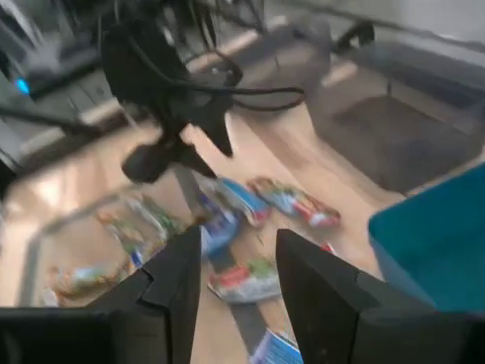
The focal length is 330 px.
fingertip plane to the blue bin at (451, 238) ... 16.9 cm
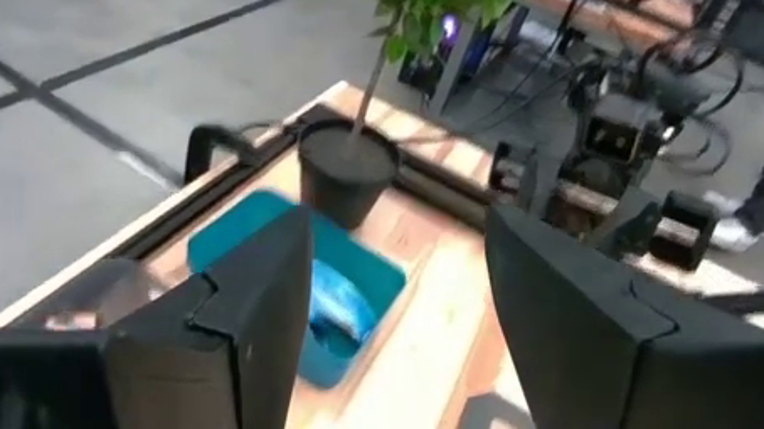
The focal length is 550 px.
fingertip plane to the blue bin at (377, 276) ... 36.3 cm
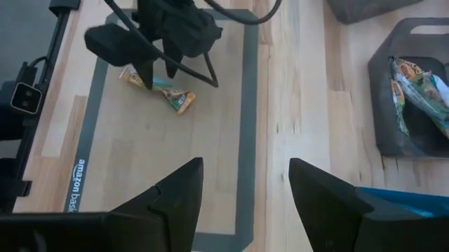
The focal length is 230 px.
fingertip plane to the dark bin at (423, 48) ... 29.3 cm
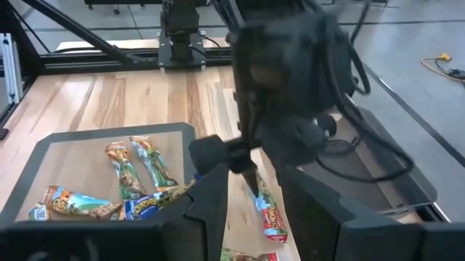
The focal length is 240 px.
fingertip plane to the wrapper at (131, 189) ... 21.4 cm
